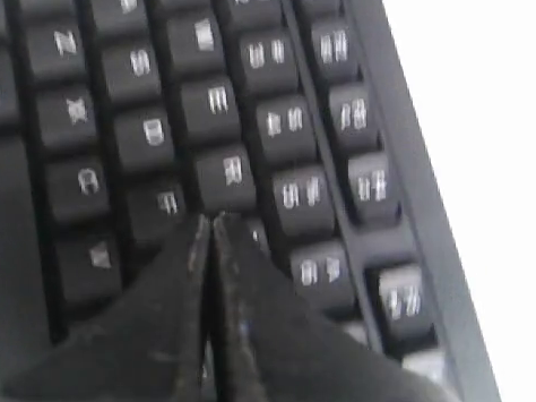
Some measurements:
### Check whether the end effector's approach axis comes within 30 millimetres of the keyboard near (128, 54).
no

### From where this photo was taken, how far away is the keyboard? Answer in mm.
149

